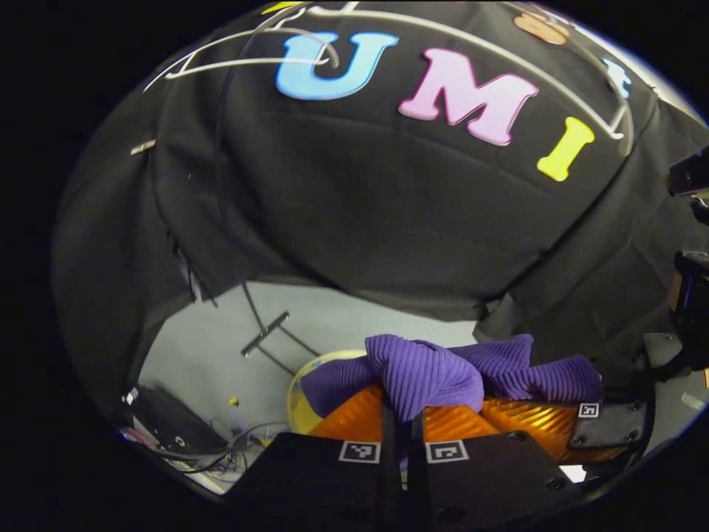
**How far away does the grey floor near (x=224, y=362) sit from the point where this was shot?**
approximately 90.6 cm

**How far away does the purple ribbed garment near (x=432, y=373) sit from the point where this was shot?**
approximately 9.4 cm

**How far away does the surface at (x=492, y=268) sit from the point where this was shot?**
approximately 84.8 cm

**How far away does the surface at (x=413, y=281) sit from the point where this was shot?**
approximately 96.7 cm

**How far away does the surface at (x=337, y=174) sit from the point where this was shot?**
approximately 64.9 cm

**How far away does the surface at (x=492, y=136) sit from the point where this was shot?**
approximately 48.1 cm

